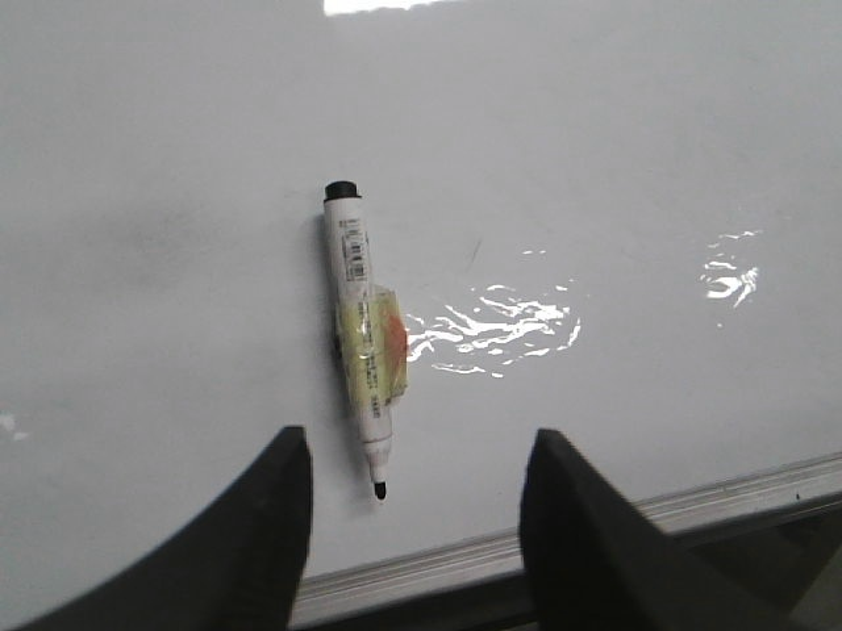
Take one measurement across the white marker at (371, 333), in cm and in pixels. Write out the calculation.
Actual size ≈ 10.9 cm
Endpoints: (346, 182), (390, 448)
Apparent size = sqrt((390 - 346)^2 + (448 - 182)^2) = 270 px
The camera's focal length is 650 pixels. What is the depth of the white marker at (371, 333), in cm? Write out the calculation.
Depth = focal length * actual size / apparent size = 650 * 10.9 / 270 = 26.2 cm
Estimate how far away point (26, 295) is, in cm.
26.2
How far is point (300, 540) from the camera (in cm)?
9.7
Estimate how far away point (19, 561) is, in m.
0.261
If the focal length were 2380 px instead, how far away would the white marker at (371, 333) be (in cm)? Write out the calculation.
Depth = focal length * actual size / apparent size = 2380 * 10.9 / 270 = 96.1 cm
